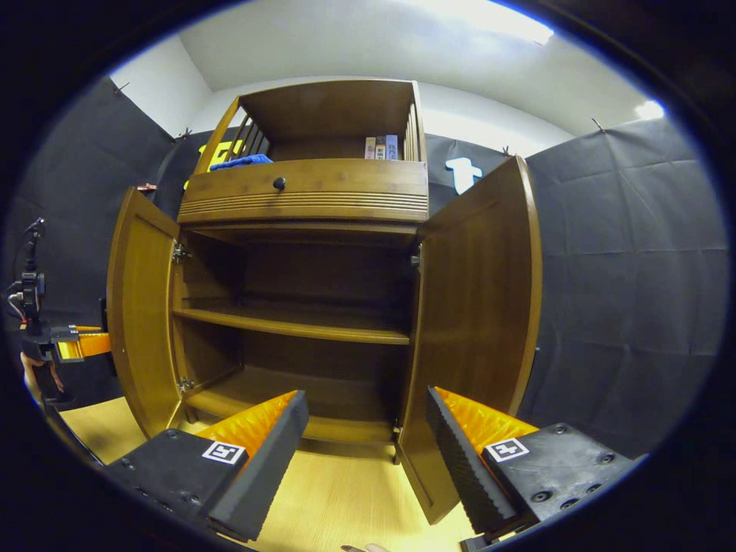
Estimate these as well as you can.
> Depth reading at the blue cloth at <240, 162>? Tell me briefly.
Along the camera's viewing axis, the blue cloth at <240, 162> is 48.1 cm out.
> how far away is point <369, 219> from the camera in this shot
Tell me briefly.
Point <369, 219> lies at roughly 42.6 cm from the camera.
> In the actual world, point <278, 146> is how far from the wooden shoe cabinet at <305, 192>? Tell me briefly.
As the crow flies, point <278, 146> to the wooden shoe cabinet at <305, 192> is 63.2 cm.
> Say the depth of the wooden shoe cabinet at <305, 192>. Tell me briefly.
The wooden shoe cabinet at <305, 192> appears at a camera distance of 43.1 cm.
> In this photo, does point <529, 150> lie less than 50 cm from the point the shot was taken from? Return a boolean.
false
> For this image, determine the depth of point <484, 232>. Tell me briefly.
The camera sees point <484, 232> at a depth of 21.2 cm.
